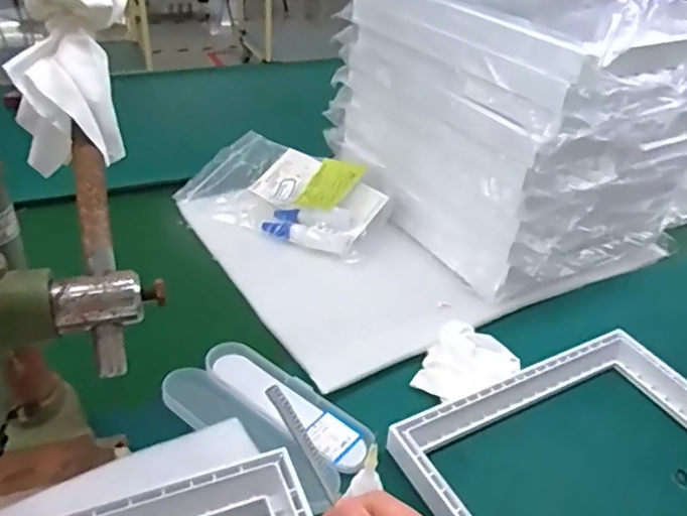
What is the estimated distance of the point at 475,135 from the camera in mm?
608

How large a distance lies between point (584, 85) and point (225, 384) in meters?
0.40

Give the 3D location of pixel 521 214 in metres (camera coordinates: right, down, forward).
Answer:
(0.171, -0.042, 0.582)

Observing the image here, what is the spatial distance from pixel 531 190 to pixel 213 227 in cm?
39.0

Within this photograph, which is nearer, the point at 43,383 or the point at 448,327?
the point at 43,383

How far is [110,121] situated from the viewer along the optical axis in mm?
343

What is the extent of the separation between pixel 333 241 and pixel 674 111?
0.38 meters

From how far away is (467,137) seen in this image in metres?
0.62

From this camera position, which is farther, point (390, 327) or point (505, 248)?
point (390, 327)

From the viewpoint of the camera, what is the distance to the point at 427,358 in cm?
57.0

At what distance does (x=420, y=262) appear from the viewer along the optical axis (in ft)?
2.39

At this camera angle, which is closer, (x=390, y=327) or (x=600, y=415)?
(x=600, y=415)

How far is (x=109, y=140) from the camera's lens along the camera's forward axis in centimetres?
34.0

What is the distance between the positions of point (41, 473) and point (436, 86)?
1.640 feet

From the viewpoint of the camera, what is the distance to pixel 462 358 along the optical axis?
1.818 feet

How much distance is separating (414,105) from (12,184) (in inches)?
18.76

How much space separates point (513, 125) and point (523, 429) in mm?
279

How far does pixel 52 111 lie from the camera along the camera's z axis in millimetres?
321

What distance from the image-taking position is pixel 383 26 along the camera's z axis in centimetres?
69.0

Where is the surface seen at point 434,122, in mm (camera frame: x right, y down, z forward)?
(99, -148, 659)

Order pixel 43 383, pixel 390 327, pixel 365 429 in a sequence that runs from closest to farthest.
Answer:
pixel 43 383, pixel 365 429, pixel 390 327

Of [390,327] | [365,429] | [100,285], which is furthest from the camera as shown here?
[390,327]

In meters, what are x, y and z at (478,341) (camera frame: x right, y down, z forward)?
(0.131, 0.081, 0.587)
